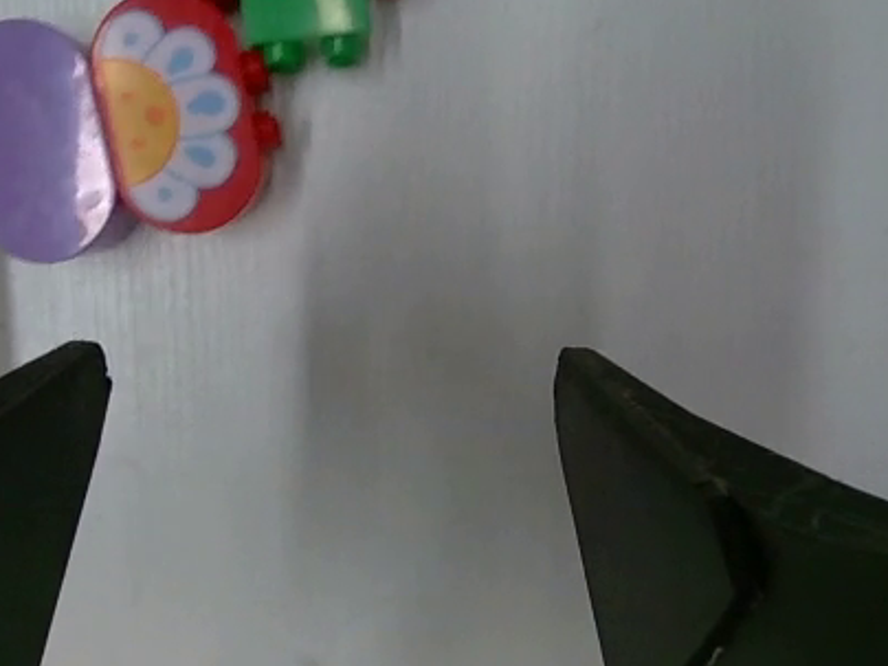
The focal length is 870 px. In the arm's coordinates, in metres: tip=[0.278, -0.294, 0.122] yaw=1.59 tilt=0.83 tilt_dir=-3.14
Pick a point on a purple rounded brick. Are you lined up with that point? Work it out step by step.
Purple rounded brick: at (29, 130)
Spot straight below the gripper: (338, 305)
Error right in the picture ≈ -0.079 m
Error up in the picture ≈ 0.049 m
Picture right, in the arm's axes = (cos(yaw), sin(yaw)) = (cos(1.59), sin(1.59)) = (-0.019, 1.000)
Picture up, in the arm's axes = (-sin(yaw), cos(yaw)) = (-1.000, -0.019)
Move = error right × picture right + error up × picture up = -0.079 × (-0.019, 1.000) + 0.049 × (-1.000, -0.019) = (-0.047, -0.080) m
Goal = tip + move = (0.278, -0.294) + (-0.047, -0.080) = (0.231, -0.374) m
Distance to move = √((-0.047)² + (-0.080)²) = 0.093 m
Lined up (within 0.02 m)? 0.093 ≥ 0.02, so no
